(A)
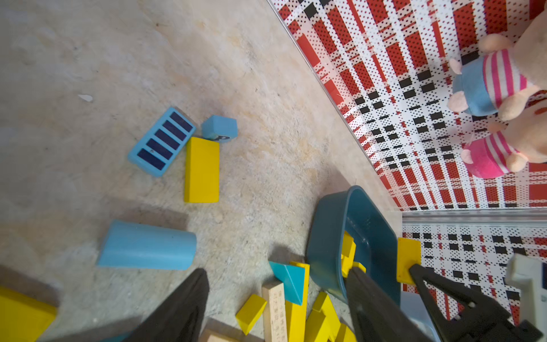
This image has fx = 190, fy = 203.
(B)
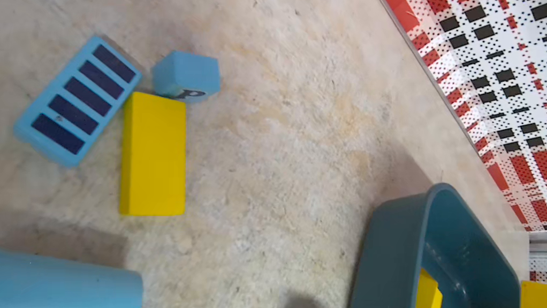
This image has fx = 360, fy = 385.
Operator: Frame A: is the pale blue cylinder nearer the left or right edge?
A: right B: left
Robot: B
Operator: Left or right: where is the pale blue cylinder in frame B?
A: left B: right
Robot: A
